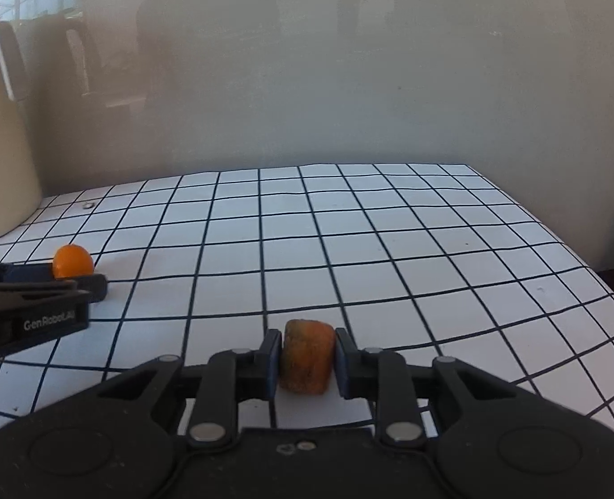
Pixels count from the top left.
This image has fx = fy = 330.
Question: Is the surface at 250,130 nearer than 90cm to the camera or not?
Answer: Yes.

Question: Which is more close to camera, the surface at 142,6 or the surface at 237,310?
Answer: The surface at 237,310.

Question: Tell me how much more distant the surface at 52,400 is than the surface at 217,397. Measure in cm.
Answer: 6.6cm.

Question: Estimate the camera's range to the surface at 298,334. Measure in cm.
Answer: 12.8cm.

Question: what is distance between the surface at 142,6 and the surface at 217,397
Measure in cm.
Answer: 42.8cm.

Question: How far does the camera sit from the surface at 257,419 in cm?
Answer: 14.2cm.

